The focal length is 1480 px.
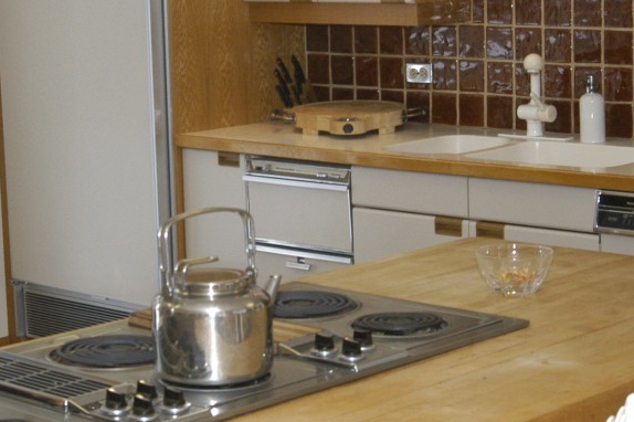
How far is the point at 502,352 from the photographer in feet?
8.42

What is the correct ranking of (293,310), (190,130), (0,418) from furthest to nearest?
1. (190,130)
2. (293,310)
3. (0,418)

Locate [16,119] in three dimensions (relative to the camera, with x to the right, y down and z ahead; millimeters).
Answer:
(-1177, -355, 5717)

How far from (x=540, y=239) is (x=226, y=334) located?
2270 mm

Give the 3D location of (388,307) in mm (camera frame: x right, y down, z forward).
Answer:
(137, 186, 2888)

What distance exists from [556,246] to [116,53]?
84.6 inches

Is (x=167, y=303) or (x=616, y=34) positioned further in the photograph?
(x=616, y=34)

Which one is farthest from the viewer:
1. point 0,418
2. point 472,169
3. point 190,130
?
point 190,130

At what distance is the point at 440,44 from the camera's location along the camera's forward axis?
543cm

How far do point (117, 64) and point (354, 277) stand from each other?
92.3 inches

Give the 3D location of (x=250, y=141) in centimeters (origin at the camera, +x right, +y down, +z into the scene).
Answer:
(-23, -24, 511)

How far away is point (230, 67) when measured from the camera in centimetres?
545

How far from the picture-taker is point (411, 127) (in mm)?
5419

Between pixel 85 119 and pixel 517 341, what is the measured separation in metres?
3.14

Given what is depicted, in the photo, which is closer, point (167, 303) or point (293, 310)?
point (167, 303)

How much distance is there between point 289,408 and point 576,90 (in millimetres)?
3025

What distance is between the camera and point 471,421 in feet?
7.20

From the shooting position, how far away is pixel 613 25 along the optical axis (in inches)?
194

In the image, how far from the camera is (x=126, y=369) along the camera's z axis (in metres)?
2.49

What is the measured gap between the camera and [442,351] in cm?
258

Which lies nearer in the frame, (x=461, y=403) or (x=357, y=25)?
(x=461, y=403)

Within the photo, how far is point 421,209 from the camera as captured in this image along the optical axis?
4699 millimetres

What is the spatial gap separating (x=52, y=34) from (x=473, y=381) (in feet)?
11.4
